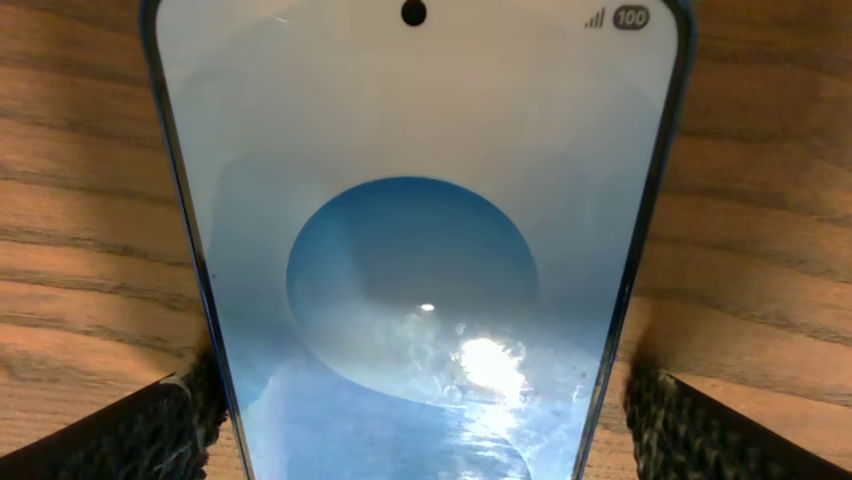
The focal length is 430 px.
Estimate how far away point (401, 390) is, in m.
0.09
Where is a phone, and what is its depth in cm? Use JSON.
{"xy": [418, 140], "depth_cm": 6.3}
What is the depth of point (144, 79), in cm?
7.0
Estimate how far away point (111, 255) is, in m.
0.08
